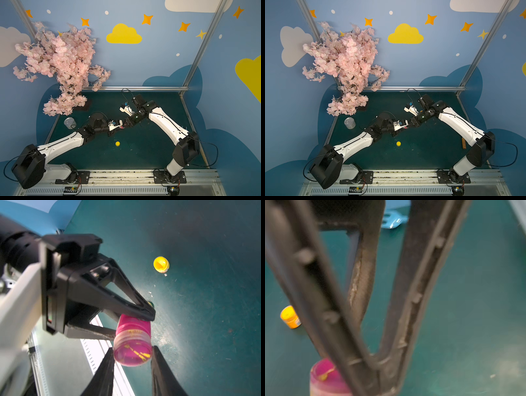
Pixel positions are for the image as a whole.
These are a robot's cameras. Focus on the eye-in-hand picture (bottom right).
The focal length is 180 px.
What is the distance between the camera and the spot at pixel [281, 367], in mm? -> That's 283mm.
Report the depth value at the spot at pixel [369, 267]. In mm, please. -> The depth is 100mm.
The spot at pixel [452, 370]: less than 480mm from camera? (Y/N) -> Y
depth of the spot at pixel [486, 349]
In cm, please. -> Looks like 28.9cm.
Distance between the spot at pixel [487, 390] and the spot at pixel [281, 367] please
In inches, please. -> Close to 12.4in.
